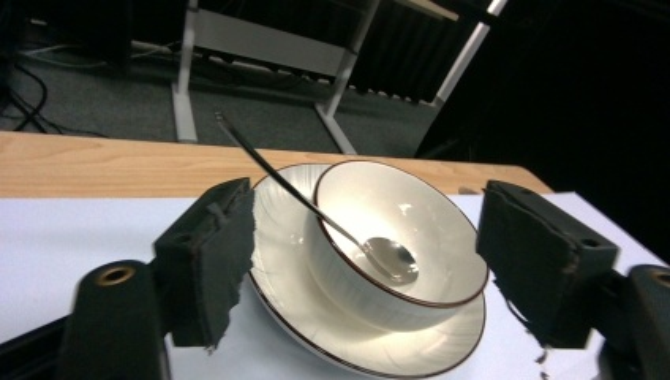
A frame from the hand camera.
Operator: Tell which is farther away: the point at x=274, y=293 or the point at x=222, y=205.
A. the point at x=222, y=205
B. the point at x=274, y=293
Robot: B.
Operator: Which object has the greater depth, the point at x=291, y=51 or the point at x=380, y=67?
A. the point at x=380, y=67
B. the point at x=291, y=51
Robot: A.
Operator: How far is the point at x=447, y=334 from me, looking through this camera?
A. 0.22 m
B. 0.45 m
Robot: A.
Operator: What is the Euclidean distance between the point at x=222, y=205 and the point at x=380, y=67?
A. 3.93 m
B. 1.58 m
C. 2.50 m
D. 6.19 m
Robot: C.
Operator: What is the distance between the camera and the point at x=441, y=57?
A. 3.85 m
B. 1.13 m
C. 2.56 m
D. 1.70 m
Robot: C.
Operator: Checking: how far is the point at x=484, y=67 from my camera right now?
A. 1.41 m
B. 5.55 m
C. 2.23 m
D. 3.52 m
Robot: A.
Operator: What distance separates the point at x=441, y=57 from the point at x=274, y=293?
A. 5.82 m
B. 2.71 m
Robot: B.
